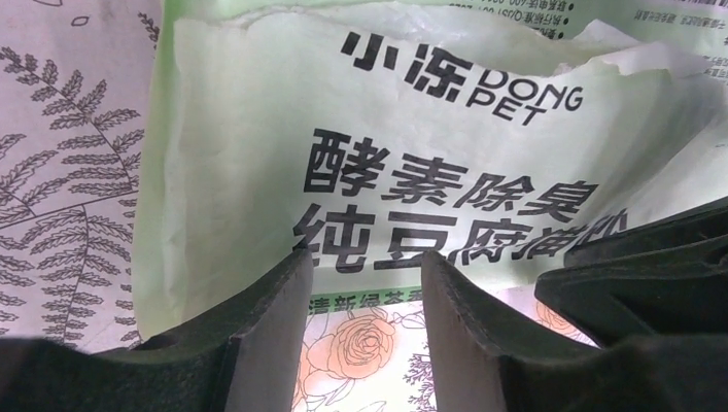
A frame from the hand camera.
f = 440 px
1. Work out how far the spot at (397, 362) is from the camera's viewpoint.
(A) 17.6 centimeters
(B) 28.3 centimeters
A
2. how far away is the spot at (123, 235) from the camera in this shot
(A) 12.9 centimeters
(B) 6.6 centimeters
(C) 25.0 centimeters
A
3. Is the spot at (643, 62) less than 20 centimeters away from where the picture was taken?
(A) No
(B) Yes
B
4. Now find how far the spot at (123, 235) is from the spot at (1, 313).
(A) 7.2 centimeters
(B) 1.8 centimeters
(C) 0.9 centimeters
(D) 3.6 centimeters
D
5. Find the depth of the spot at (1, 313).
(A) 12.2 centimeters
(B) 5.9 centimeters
A
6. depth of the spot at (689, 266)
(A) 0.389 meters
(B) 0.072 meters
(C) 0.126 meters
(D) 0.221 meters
C
